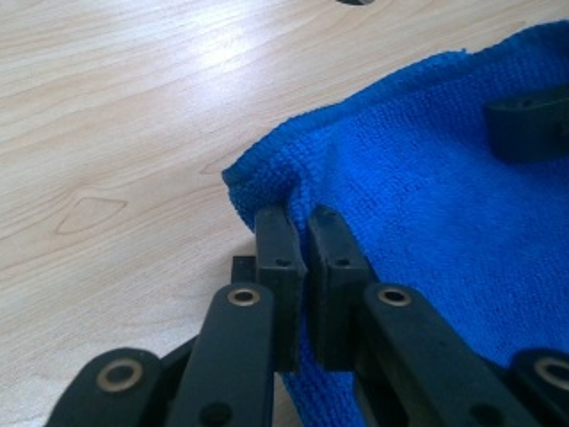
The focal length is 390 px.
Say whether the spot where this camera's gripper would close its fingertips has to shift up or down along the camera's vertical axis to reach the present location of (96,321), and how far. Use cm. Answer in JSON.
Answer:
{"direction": "down", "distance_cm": 3.3}

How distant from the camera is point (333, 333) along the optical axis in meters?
0.077

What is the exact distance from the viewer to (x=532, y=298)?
0.155 metres

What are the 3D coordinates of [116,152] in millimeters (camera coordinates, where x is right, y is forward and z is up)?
(-82, 181, 30)

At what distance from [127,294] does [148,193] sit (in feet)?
0.160

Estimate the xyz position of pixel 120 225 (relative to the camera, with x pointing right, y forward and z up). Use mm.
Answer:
(-71, 162, -5)

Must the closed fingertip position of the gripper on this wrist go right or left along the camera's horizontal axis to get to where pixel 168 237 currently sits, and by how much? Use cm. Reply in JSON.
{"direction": "left", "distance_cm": 5.1}

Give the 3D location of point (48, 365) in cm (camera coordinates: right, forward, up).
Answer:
(-8.2, 12.8, -5.3)

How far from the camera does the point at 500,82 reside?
12.7cm

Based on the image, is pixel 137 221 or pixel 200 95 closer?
pixel 137 221

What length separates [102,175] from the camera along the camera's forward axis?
17.3 centimetres

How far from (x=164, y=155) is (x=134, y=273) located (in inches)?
2.47

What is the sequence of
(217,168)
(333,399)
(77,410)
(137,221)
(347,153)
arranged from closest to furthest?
1. (77,410)
2. (333,399)
3. (347,153)
4. (137,221)
5. (217,168)

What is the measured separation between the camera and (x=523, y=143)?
0.414 ft

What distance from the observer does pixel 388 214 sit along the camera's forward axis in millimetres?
127

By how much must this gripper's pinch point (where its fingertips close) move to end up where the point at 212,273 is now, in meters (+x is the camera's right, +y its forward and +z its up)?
(-0.031, 0.045, -0.017)

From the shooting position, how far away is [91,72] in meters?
0.207

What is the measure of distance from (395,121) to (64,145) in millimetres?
150

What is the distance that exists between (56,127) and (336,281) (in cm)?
17.3

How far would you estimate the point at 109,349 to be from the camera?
135 millimetres

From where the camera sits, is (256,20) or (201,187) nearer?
(201,187)

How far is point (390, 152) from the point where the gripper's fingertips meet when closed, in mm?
50

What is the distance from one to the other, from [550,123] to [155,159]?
0.154 metres

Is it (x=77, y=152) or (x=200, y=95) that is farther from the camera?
(x=200, y=95)

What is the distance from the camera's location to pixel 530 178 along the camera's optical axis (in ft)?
0.483

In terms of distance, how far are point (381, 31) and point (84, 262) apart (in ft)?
0.826

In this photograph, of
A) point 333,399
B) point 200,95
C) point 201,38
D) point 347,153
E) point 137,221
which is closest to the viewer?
point 333,399
